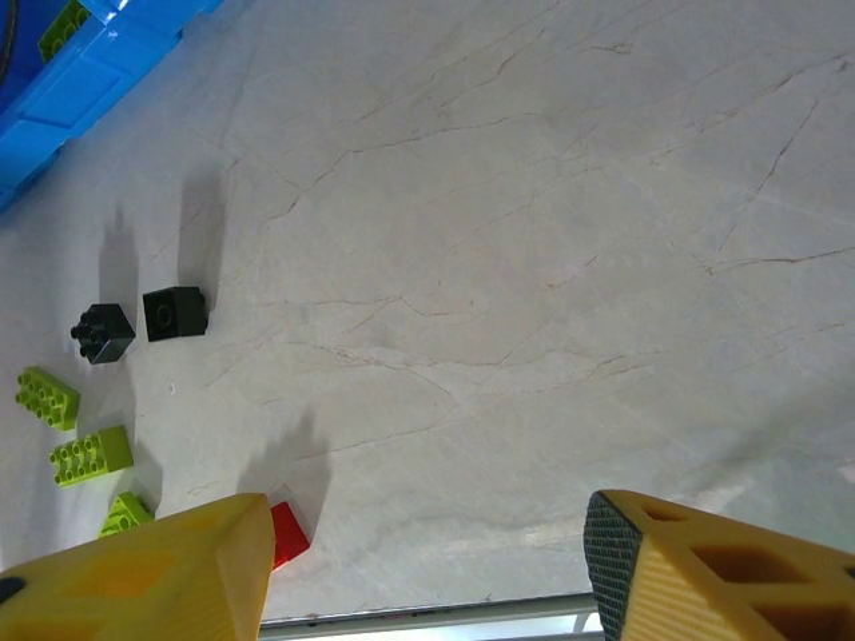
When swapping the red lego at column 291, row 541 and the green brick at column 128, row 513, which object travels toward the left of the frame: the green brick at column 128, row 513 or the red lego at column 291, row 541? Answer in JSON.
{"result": "the red lego"}

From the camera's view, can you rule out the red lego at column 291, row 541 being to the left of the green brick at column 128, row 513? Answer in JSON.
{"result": "yes"}

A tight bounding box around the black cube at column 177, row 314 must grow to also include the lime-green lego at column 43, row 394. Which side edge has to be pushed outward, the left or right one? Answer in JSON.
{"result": "left"}

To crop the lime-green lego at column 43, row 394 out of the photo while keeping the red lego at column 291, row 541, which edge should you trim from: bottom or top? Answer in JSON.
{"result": "top"}

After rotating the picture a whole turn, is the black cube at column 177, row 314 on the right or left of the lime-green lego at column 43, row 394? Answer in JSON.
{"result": "right"}

